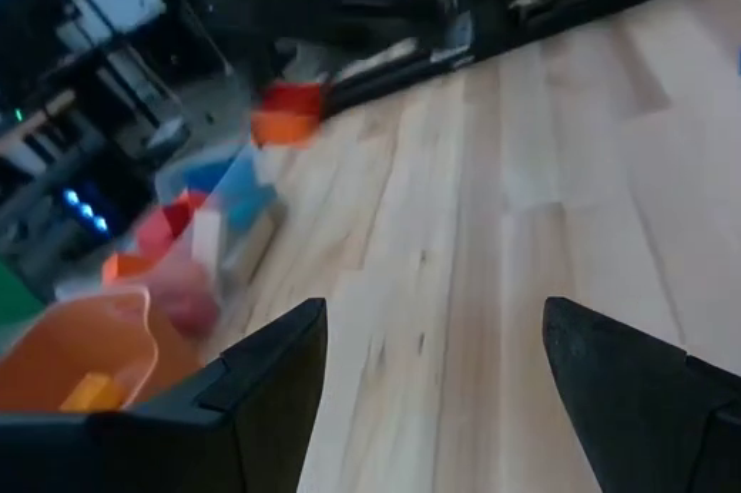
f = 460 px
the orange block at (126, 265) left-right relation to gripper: left
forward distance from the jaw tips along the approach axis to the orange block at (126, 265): 24.1 cm
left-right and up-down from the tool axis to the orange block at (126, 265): 22.4 cm to the left and 8.9 cm down
